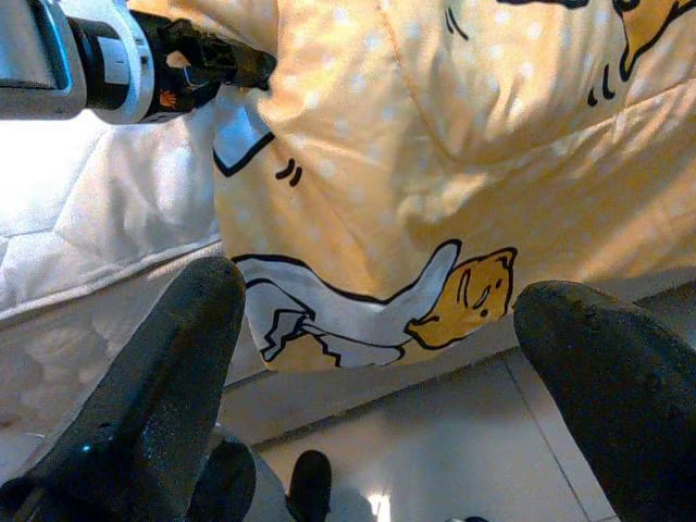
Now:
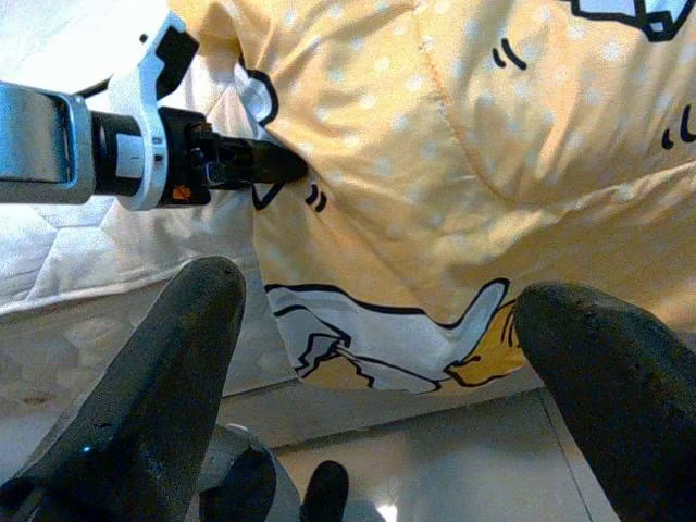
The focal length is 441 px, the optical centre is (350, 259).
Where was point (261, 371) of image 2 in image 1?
[237, 363]
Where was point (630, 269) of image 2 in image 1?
[565, 221]
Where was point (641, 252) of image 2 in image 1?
[572, 205]
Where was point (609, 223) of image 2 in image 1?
[541, 179]
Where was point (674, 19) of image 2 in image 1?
out of view
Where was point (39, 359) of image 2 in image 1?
out of view
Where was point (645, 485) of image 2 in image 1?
on the gripper
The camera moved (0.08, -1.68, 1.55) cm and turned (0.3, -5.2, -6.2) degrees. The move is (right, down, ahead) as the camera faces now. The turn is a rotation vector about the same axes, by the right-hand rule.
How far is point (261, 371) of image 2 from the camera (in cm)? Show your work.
Match in image 1: (237, 363)
Lens distortion: small
Without the rotation = (237, 363) rotated by (-0.3, 5.2, 6.2) degrees = (268, 353)
Parallax in y = 353 − 371 = -18 px
Pixels from centre = 353 − 259 = 94 px
Depth = (focal length × move down − pixels from centre × move ahead) / parallax = (441 × (-1.68) − 94 × 1.55) / (-18) = (-740.88 − 145.7) / (-18) = -886.58 / (-18) = 49.3 cm
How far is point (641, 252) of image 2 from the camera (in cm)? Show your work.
Match in image 1: (572, 205)
Lens distortion: small
Without the rotation = (572, 205) rotated by (-0.3, 5.2, 6.2) degrees = (629, 232)
Parallax in y = 232 − 252 = -20 px
Pixels from centre = 232 − 259 = -27 px
Depth = (focal length × move down − pixels from centre × move ahead) / parallax = (441 × (-1.68) − (-27) × 1.55) / (-20) = (-740.88 − (-41.85)) / (-20) = -699.03 / (-20) = 35.0 cm
